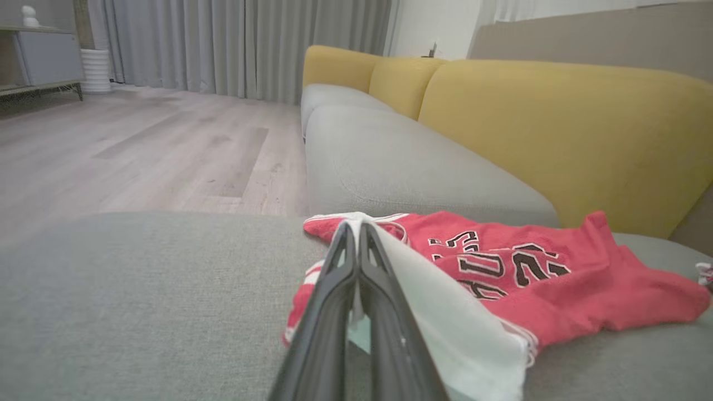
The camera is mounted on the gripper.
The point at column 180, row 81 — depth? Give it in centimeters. 297.5 cm.
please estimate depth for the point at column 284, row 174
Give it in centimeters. 139.6 cm.
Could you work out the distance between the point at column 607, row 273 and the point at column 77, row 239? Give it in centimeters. 52.9 cm.
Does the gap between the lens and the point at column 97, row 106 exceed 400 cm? Nope.
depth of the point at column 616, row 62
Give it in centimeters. 83.9 cm.
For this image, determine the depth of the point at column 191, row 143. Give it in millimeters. 1551 mm.
